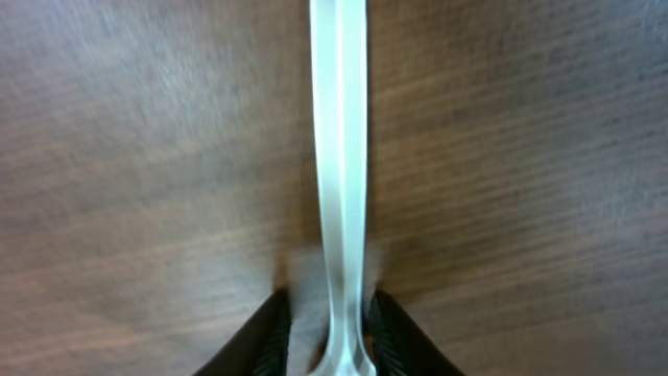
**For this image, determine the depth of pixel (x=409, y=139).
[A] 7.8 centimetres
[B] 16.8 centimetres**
[A]

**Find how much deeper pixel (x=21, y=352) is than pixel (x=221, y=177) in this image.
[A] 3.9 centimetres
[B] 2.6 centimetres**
[B]

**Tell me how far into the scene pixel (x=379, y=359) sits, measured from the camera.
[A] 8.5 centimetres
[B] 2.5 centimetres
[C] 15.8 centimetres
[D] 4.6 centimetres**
[A]

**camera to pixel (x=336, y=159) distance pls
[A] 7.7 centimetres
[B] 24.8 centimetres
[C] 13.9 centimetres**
[A]

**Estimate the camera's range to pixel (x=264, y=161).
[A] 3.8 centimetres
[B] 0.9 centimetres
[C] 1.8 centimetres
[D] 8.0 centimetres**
[D]

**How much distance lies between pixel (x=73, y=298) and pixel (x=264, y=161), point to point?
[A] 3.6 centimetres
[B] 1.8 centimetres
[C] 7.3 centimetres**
[C]

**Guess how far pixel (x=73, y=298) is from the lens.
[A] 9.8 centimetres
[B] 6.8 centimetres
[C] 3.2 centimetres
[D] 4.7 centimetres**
[A]

